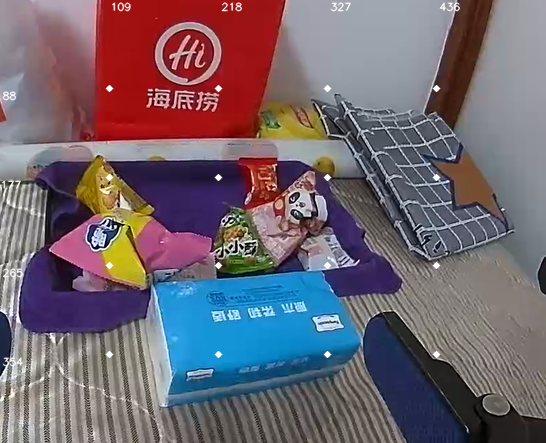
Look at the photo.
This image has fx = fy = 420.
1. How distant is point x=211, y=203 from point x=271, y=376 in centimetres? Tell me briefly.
Around 25.2 cm.
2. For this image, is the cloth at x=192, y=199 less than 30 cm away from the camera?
Nope
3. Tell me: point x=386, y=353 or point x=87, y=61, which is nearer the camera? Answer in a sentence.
Point x=386, y=353 is closest.
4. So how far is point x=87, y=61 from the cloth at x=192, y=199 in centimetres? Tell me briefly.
28.1 cm or so.
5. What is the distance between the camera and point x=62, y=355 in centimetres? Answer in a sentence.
The depth is 29.5 cm.
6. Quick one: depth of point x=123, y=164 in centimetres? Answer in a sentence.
It's about 46.8 cm away.
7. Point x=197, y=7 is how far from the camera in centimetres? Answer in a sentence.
I'd say 44.5 cm.
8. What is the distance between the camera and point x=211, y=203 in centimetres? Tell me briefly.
Close to 50.2 cm.
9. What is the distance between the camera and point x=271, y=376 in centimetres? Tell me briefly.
Somewhere near 30.8 cm.
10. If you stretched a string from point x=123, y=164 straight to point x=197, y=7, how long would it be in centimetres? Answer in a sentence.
It comes to 21.2 cm.
